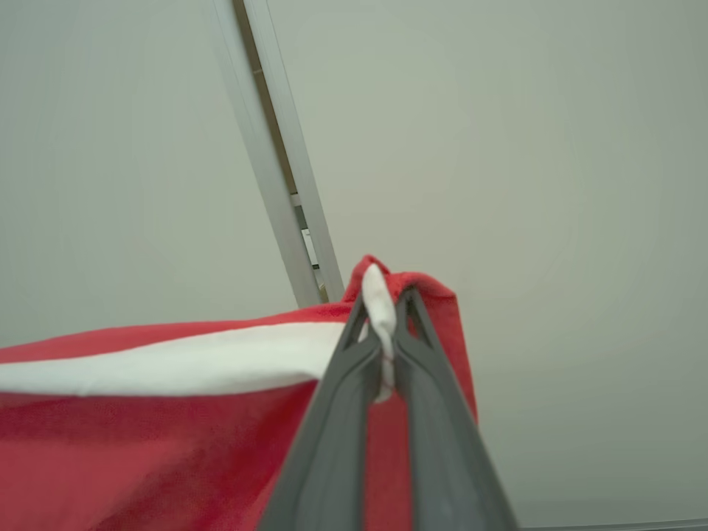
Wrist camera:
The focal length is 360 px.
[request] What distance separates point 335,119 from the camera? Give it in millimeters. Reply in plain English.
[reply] The depth at point 335,119 is 499 mm.
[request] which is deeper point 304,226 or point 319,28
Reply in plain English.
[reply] Of point 304,226 and point 319,28, the one sitting further away is point 304,226.
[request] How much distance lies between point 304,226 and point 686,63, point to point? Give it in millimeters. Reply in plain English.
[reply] Point 304,226 and point 686,63 sit about 537 mm from each other.
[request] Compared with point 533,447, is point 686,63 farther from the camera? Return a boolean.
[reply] false
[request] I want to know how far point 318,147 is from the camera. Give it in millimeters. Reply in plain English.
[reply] Looking through the camera, point 318,147 is about 517 mm away.
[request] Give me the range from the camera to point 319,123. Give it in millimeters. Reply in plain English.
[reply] Point 319,123 appears at a camera distance of 506 mm.
